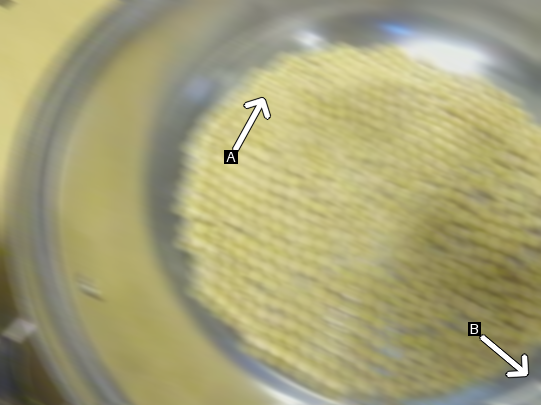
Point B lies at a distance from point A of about one hundred eighty-four millimetres.
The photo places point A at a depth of two hundred thirteen millimetres.
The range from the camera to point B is one hundred thirty-seven millimetres.
